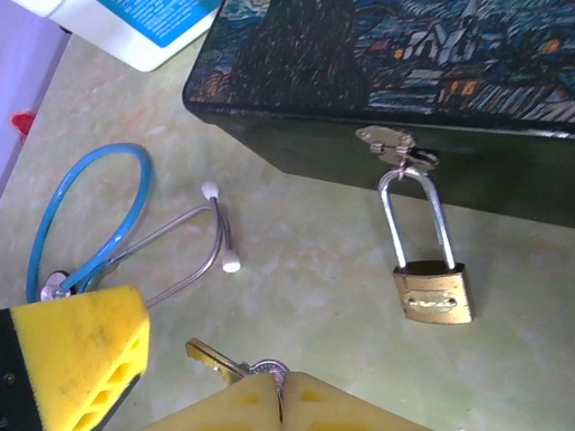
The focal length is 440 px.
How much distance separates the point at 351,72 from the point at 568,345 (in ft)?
0.445

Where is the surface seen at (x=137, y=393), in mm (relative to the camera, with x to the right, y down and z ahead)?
(-104, 124, 295)

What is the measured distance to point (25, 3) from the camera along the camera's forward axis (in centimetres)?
33.6

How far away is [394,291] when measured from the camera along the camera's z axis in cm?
21.7

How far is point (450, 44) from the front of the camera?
14.6cm

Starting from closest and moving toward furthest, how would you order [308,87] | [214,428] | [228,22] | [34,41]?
[214,428]
[308,87]
[228,22]
[34,41]

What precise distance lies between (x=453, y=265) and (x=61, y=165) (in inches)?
17.71

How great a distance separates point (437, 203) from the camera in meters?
0.171

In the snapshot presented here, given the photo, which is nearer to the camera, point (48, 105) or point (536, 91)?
point (536, 91)

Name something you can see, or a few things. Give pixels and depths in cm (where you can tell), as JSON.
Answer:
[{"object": "box", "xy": [448, 25], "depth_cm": 14.9}, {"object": "padlock", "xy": [433, 294], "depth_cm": 18.6}, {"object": "key", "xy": [226, 363]}]

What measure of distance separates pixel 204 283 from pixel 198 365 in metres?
0.054

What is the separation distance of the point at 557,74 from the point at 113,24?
353 millimetres

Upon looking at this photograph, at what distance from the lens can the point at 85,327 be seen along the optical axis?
0.153m

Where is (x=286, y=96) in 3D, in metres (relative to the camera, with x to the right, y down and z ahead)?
(-0.001, -0.049, 0.183)

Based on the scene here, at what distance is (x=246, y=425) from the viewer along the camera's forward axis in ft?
0.229

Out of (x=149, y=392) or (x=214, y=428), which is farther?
(x=149, y=392)

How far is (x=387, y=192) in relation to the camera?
0.182 m

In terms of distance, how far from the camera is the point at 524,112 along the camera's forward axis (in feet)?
0.408
